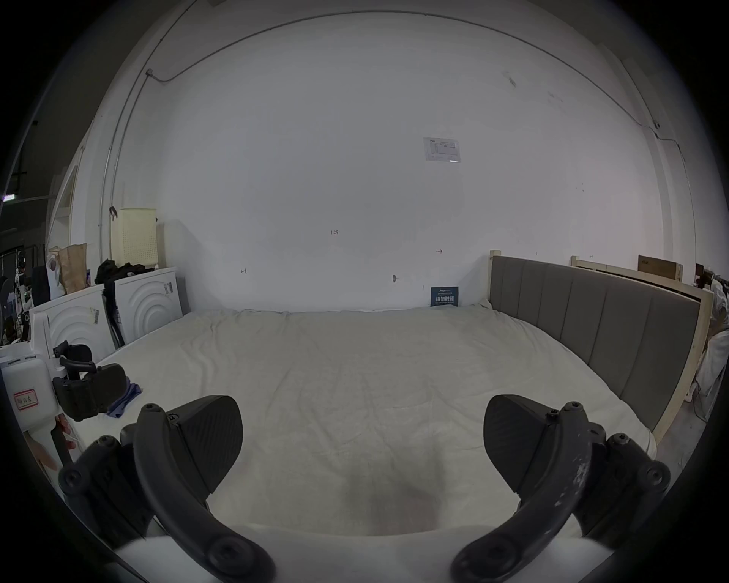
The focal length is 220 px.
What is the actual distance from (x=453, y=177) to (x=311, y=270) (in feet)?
3.354

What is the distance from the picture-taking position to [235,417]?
7.5 centimetres

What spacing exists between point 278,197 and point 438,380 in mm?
1269

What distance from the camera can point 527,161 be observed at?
40.22 inches

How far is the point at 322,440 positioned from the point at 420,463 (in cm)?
19.4

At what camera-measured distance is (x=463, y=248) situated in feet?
3.893

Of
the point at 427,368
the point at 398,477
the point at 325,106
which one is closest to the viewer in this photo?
the point at 398,477

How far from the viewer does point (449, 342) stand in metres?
0.742

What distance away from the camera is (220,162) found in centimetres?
112.2

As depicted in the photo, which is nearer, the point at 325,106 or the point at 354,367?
the point at 354,367

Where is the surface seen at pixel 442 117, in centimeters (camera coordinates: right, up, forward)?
(49.2, 110.3, 100.9)

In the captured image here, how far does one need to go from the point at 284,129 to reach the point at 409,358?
148.0 centimetres

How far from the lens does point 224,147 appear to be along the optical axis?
1.096 m

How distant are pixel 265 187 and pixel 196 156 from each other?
786mm

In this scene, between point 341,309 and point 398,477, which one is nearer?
point 398,477

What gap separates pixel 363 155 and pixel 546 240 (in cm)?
135.2

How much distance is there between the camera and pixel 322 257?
1240 mm

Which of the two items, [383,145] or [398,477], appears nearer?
[398,477]

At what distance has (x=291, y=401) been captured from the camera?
1.549 feet

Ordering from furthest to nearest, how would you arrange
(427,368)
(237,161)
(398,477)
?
(237,161)
(427,368)
(398,477)

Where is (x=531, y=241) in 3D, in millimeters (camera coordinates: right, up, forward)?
(1120, 340, 1142)

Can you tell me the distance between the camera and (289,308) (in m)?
1.313

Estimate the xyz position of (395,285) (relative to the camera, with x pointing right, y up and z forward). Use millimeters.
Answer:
(181, 41, 1253)
